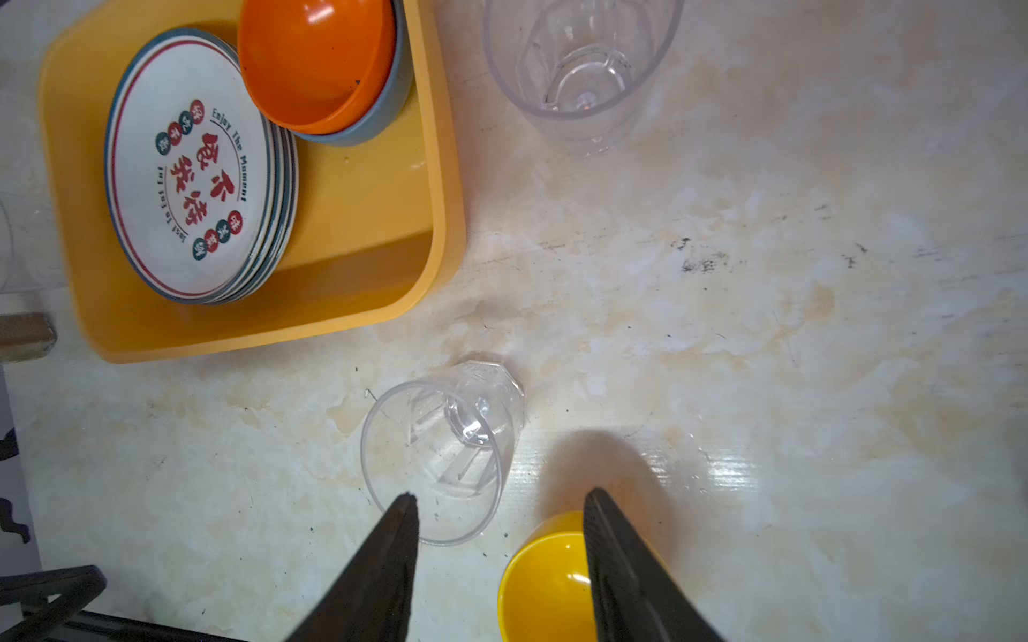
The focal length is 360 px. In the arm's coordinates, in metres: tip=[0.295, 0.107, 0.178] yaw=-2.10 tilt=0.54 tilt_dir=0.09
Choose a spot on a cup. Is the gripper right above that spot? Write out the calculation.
Cup: at (573, 54)
Going straight down, the gripper lands at: (574, 373)
Error right in the picture ≈ -0.001 m
Error up in the picture ≈ 0.200 m
Picture right, in the arm's axes = (cos(yaw), sin(yaw)) = (cos(-2.10), sin(-2.10)) = (-0.505, -0.863)
Picture up, in the arm's axes = (-sin(yaw), cos(yaw)) = (0.863, -0.505)
Move = error right · picture right + error up · picture up = -0.001 · (-0.505, -0.863) + 0.200 · (0.863, -0.505) = (0.173, -0.100) m
Target = tip + move = (0.295, 0.107) + (0.173, -0.100) = (0.468, 0.007) m
Distance to move = √(0.173² + (-0.100)²) = 0.200 m
Lined up (within 0.02 m)? 0.200 ≥ 0.02, so no
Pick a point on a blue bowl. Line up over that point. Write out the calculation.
Blue bowl: at (383, 112)
Going straight down, the gripper lands at: (574, 373)
Error right in the picture ≈ -0.119 m
Error up in the picture ≈ 0.164 m
Picture right, in the arm's axes = (cos(yaw), sin(yaw)) = (cos(-2.10), sin(-2.10)) = (-0.505, -0.863)
Picture up, in the arm's axes = (-sin(yaw), cos(yaw)) = (0.863, -0.505)
Move = error right · picture right + error up · picture up = -0.119 · (-0.505, -0.863) + 0.164 · (0.863, -0.505) = (0.202, 0.020) m
Target = tip + move = (0.295, 0.107) + (0.202, 0.020) = (0.497, 0.127) m
Distance to move = √(0.202² + 0.020²) = 0.203 m
Already lined up (within 0.02 m)? 0.203 ≥ 0.02, so no
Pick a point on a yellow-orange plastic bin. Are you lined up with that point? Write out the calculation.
Yellow-orange plastic bin: at (376, 244)
Going straight down, the gripper lands at: (574, 373)
Error right in the picture ≈ -0.155 m
Error up in the picture ≈ 0.089 m
Picture right, in the arm's axes = (cos(yaw), sin(yaw)) = (cos(-2.10), sin(-2.10)) = (-0.505, -0.863)
Picture up, in the arm's axes = (-sin(yaw), cos(yaw)) = (0.863, -0.505)
Move = error right · picture right + error up · picture up = -0.155 · (-0.505, -0.863) + 0.089 · (0.863, -0.505) = (0.155, 0.089) m
Target = tip + move = (0.295, 0.107) + (0.155, 0.089) = (0.450, 0.196) m
Distance to move = √(0.155² + 0.089²) = 0.179 m
Lined up (within 0.02 m)? 0.179 ≥ 0.02, so no
